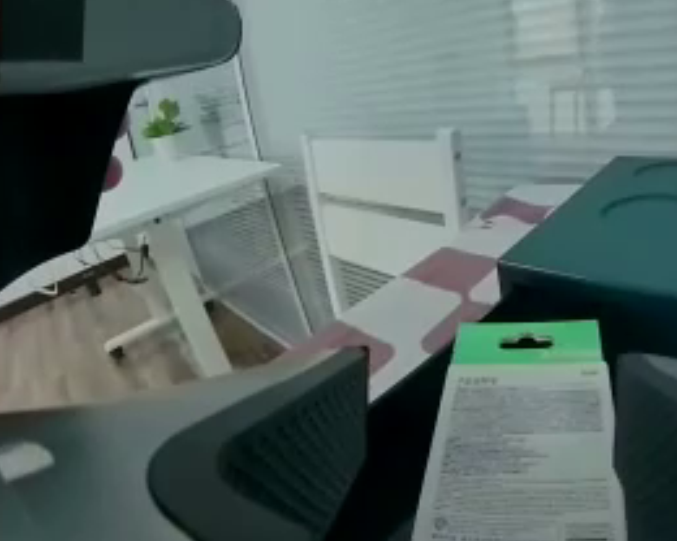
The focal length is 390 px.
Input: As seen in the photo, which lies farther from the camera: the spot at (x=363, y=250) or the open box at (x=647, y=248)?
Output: the spot at (x=363, y=250)
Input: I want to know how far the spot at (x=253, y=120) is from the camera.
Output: 1.046 metres
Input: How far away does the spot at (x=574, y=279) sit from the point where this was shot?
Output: 0.168 metres
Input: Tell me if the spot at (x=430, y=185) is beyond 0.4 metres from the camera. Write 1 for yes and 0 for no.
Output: 1
